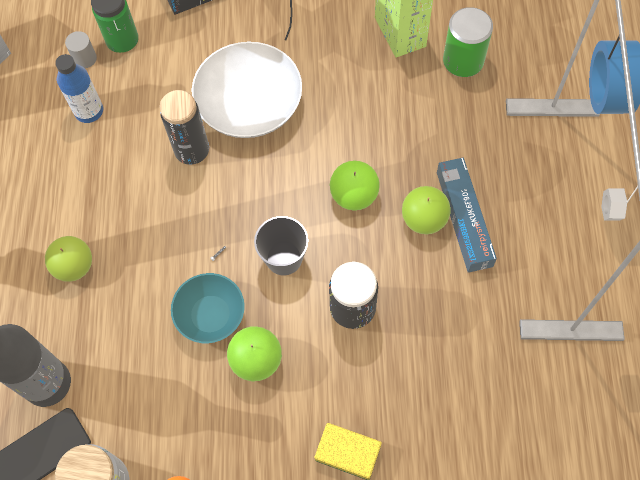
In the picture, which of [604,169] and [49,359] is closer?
[49,359]

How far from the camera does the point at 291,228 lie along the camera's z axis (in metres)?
1.449

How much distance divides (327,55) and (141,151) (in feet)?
1.236

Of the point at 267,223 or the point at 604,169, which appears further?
the point at 604,169

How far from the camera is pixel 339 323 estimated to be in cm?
142.6

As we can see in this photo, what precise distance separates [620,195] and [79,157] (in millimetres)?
906

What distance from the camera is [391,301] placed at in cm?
145.1

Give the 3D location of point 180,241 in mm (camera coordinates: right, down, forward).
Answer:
(-232, 2, 1499)

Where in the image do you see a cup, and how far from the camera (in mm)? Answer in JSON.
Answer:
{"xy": [281, 244], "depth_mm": 1489}

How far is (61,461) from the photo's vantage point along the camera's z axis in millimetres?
1263

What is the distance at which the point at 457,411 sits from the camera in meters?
1.380

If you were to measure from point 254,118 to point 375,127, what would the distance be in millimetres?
213

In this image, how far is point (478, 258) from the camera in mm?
1434

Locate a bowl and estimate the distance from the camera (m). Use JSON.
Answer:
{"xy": [207, 308], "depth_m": 1.449}

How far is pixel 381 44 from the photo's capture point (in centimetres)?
164.0

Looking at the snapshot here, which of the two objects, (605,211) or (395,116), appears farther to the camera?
(395,116)

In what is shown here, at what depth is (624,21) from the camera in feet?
5.405

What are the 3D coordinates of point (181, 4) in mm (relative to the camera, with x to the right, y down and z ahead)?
(-255, -433, 1658)

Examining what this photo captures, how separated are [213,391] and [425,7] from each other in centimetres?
72.6
